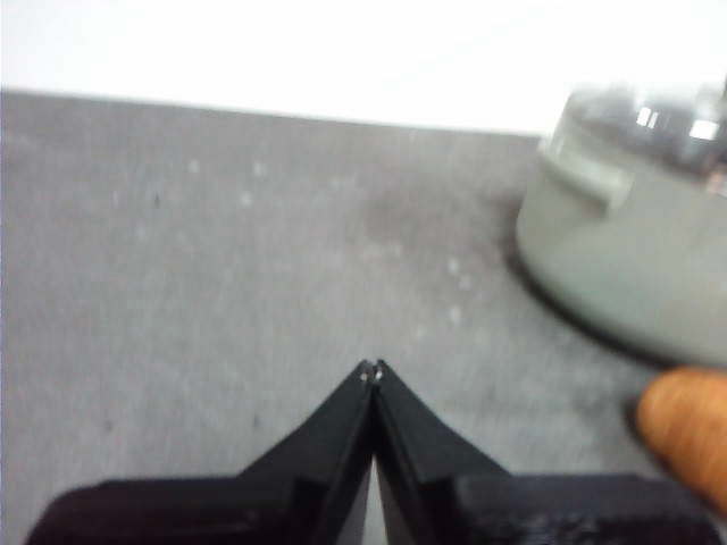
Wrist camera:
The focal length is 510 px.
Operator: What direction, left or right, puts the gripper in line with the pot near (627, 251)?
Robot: Right
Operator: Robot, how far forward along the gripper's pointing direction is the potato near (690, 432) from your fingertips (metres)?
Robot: Approximately 0.117 metres
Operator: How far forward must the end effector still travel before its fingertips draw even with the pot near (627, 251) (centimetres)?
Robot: Approximately 20.8 centimetres
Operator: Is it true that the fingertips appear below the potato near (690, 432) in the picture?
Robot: No
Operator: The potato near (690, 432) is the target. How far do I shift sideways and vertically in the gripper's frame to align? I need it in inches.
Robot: Right by 6.8 inches, down by 4.2 inches
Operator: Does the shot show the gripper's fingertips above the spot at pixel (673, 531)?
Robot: Yes
